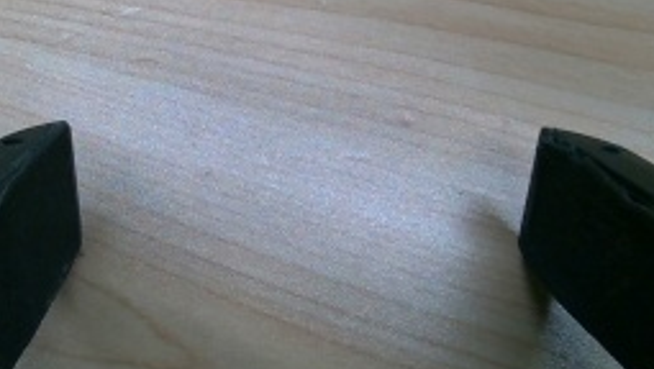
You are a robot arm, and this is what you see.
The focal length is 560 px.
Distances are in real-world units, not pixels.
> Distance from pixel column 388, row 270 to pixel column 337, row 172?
2.0 centimetres.
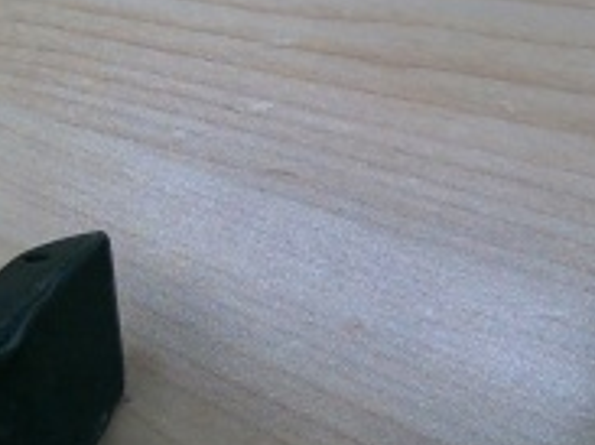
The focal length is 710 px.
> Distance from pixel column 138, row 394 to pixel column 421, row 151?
6.0 centimetres.
